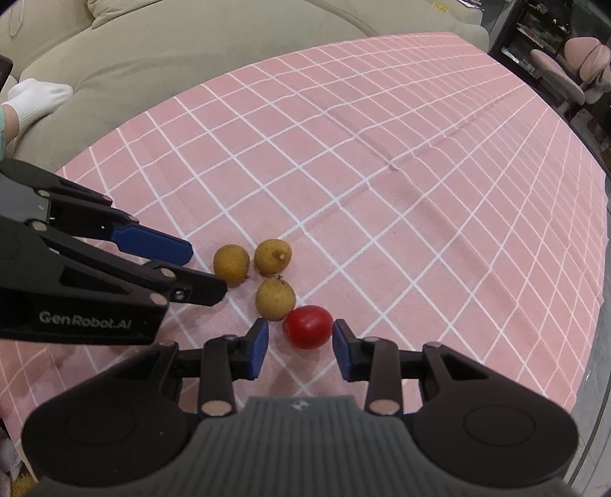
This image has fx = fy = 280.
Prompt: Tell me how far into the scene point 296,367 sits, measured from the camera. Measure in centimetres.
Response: 17.8 centimetres, roughly.

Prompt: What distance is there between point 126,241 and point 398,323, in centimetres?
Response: Close to 18.9 centimetres.

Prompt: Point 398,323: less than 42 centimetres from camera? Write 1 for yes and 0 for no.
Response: 1

